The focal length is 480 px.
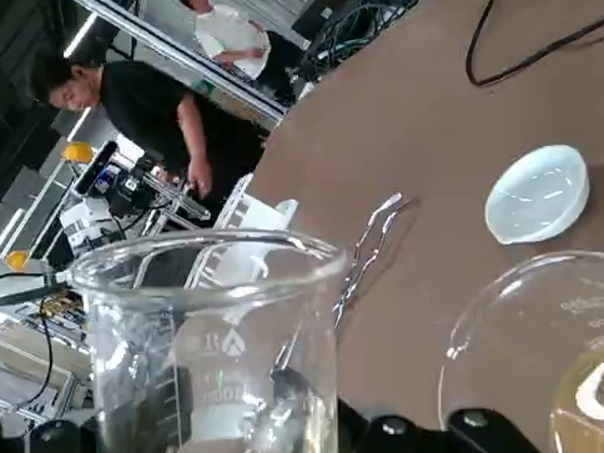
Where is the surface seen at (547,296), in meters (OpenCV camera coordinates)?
(0.088, 0.025, 0.181)

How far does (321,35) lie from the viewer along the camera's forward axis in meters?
1.126

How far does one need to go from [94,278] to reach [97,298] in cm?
1.4

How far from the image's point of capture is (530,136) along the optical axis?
1.207 ft

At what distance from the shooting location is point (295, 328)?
0.340ft

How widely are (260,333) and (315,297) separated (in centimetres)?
1.5

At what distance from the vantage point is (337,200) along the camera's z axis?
2.132 feet

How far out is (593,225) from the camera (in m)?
0.282

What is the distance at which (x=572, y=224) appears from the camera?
0.295 m

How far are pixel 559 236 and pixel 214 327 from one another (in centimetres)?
26.4

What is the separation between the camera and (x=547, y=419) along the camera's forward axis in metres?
0.206

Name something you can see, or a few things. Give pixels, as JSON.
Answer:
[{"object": "amber beaker", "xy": [575, 375]}, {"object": "small clear beaker", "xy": [207, 363]}]

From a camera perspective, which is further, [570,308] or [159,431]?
[570,308]

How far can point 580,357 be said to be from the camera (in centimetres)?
19.3

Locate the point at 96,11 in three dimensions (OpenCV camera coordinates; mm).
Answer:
(-536, -562, 1194)

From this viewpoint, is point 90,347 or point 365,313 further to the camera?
point 365,313

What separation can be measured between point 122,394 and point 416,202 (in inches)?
15.78

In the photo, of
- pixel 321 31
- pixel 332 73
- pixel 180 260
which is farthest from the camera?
pixel 321 31
